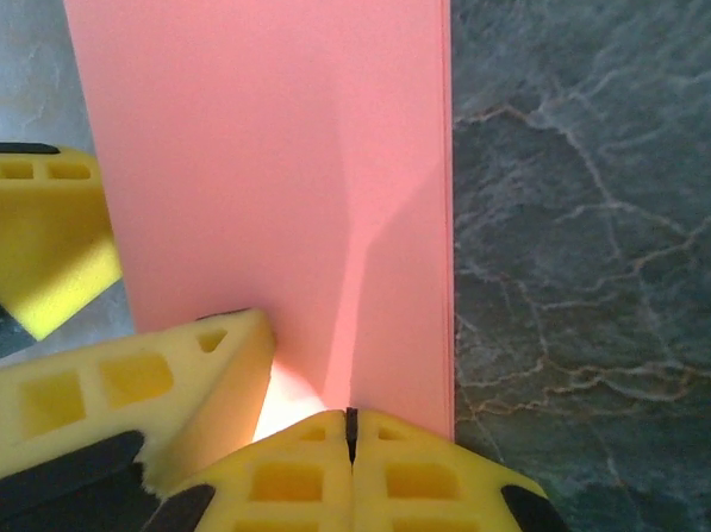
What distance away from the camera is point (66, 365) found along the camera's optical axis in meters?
0.08

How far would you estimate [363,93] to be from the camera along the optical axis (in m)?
0.07

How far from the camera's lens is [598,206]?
5.2 cm

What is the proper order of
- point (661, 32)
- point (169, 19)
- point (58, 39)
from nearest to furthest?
point (661, 32)
point (169, 19)
point (58, 39)

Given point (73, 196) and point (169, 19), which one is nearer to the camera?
point (169, 19)

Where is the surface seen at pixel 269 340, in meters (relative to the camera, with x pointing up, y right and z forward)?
(-0.016, -0.018, 0.099)

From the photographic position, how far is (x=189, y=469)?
2.90 inches

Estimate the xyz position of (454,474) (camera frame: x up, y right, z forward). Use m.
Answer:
(-0.031, 0.015, 0.069)

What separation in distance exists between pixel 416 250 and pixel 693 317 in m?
0.04

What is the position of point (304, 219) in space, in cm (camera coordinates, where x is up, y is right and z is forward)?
(0.9, -1.0, 8.7)

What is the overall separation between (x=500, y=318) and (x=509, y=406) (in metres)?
0.01

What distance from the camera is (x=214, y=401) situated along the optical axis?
7.9 centimetres

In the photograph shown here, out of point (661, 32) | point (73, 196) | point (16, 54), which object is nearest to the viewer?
point (661, 32)

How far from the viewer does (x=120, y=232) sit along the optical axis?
0.13 m

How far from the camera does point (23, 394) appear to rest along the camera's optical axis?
7.2cm

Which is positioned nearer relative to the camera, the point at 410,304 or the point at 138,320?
the point at 410,304

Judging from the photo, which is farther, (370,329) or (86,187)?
(86,187)

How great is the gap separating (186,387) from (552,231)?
0.06m

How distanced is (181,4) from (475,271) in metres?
0.08

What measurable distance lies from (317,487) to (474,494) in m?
0.02

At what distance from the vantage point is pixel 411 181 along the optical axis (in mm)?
70

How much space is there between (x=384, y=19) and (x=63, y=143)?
191 millimetres

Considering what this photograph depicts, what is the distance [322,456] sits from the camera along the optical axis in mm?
72
